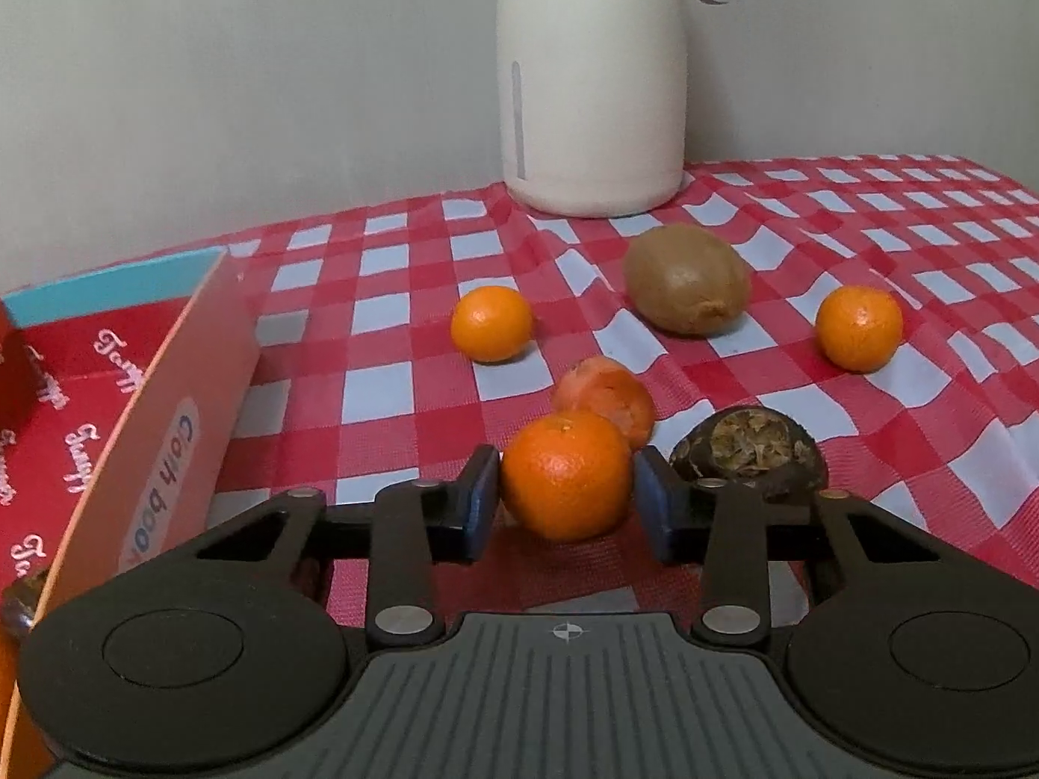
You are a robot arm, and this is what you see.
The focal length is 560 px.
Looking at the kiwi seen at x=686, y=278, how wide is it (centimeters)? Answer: 5.2 centimeters
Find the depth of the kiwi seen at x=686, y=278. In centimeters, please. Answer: 22.1 centimeters
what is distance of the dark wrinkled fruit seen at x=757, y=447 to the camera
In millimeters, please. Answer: 148 millimeters
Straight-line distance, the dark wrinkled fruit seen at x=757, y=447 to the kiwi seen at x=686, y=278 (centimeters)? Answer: 9.0 centimeters
